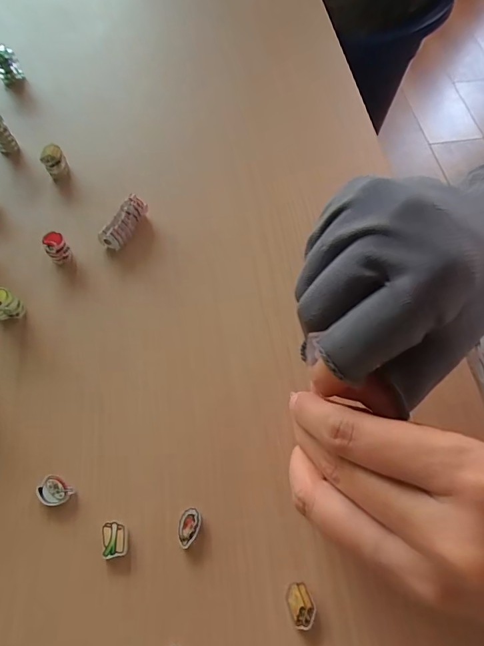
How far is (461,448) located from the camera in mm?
121

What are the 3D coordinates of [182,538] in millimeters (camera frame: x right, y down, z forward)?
(-26, 94, 176)

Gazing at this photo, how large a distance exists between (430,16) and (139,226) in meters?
0.828

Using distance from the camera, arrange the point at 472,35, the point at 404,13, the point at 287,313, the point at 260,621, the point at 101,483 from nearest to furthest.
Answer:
1. the point at 260,621
2. the point at 101,483
3. the point at 287,313
4. the point at 404,13
5. the point at 472,35

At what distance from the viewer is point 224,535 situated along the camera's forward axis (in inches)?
7.03

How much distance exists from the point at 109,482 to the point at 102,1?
0.564 metres

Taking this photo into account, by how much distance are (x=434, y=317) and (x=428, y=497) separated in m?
0.058

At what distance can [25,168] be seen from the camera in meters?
0.289

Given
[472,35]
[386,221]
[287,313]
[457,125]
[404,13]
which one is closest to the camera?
[386,221]

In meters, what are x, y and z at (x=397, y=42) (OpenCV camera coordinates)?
(0.294, -0.529, 0.759)

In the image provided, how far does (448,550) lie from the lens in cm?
11.3

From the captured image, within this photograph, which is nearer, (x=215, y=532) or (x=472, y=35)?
(x=215, y=532)

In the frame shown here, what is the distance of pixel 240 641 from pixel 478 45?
7.556 feet

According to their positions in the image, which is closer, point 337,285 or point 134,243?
point 337,285

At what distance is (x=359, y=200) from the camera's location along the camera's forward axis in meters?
0.155

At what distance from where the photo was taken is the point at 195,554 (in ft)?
0.575

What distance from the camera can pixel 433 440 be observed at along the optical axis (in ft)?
0.412

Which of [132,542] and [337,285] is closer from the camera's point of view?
[337,285]

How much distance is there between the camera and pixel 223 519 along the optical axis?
0.595 ft

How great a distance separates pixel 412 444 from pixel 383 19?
84.0cm

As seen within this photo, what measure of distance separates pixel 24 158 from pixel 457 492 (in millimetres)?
326

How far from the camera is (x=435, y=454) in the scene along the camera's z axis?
122 millimetres

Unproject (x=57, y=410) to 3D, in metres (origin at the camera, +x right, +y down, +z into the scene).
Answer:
(-0.093, 0.044, 0.204)
